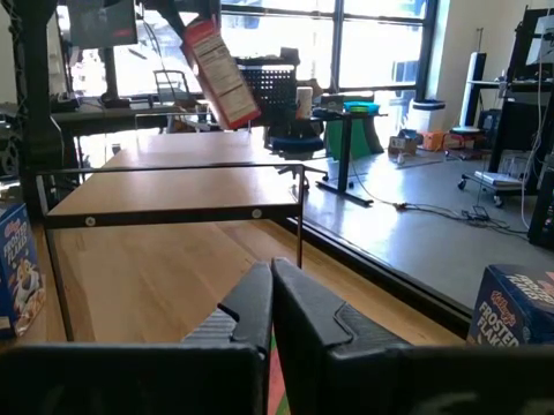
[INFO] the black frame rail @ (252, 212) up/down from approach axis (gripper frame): 5 centimeters down
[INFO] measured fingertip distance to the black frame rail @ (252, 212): 18 centimeters
